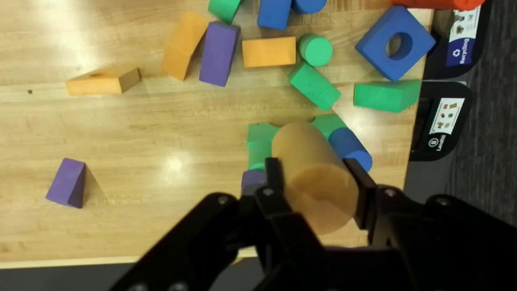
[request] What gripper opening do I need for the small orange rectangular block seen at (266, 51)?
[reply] ~37mm.
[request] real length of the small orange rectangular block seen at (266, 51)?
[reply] ~75mm.
